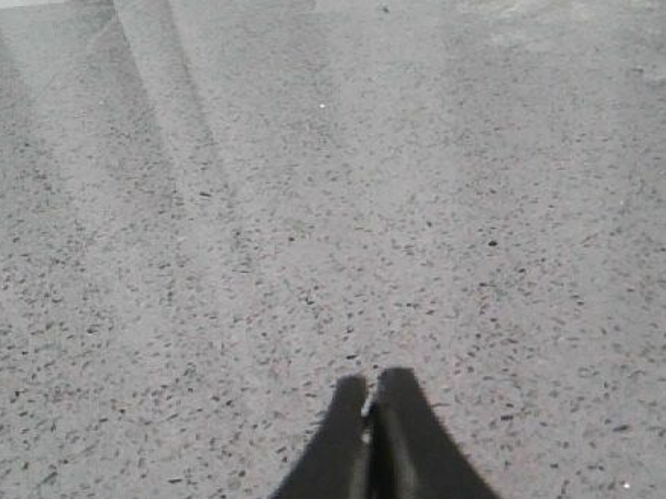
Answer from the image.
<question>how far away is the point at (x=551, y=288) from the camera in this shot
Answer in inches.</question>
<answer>The depth is 9.3 inches.</answer>
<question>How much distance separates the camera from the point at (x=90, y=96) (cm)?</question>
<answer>About 43.5 centimetres.</answer>
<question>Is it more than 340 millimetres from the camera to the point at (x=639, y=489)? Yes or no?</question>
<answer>no</answer>
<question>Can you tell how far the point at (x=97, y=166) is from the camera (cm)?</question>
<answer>Maybe 35.4 centimetres.</answer>
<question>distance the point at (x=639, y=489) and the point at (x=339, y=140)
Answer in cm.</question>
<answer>It's about 21.8 centimetres.</answer>
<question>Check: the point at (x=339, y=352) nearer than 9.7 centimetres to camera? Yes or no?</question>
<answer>no</answer>
